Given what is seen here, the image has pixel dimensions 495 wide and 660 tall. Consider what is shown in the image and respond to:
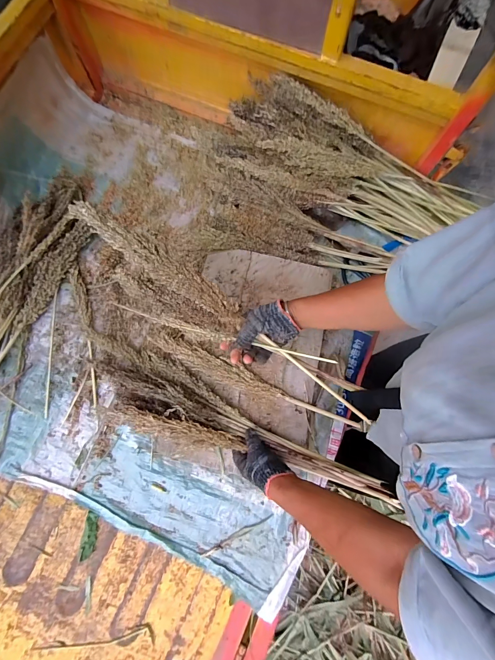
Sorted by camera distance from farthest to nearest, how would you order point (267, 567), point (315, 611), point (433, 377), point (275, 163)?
point (315, 611) > point (275, 163) > point (267, 567) > point (433, 377)

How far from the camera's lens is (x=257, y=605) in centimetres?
62.1

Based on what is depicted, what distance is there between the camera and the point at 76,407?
0.706 m

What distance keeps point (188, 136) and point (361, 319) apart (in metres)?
0.730

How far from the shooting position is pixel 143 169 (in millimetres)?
836

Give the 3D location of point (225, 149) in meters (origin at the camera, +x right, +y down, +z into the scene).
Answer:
(-0.055, -0.451, 0.773)

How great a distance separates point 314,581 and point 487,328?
4.030 ft

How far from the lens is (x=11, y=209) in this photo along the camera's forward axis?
0.768 m

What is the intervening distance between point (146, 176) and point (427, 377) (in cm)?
83.0

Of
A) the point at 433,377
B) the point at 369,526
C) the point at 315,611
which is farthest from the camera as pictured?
the point at 315,611

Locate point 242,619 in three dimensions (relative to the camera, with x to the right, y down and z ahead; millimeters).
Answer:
(-10, 578, 619)

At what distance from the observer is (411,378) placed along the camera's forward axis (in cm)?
33.4

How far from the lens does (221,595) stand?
2.050 ft

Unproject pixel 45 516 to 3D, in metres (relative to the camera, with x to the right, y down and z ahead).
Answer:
(-0.435, 0.400, 0.664)

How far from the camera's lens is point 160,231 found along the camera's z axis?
0.800m

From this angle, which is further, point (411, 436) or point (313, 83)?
point (313, 83)

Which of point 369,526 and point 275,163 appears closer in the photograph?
point 369,526

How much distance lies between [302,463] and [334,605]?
34.18 inches

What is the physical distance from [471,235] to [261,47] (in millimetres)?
596

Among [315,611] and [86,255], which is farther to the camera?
[315,611]

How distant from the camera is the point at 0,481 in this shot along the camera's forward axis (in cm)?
67.7

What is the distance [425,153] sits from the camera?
0.662m

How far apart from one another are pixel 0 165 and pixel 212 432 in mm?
805
